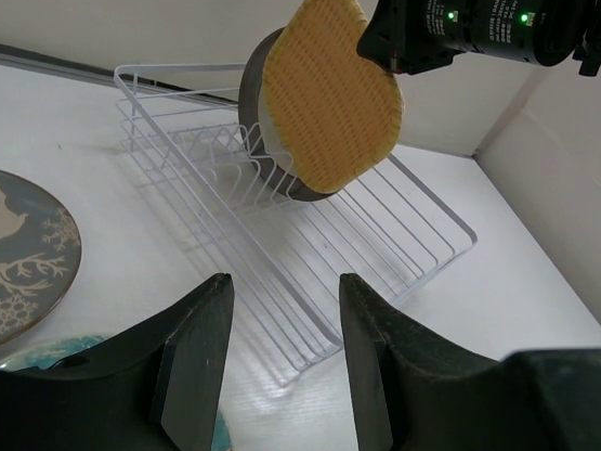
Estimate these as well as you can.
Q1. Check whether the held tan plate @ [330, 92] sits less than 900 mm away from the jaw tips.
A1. Yes

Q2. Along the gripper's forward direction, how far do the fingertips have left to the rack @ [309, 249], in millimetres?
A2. 268 mm

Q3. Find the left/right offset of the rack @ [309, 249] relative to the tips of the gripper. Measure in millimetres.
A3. Right by 18 mm

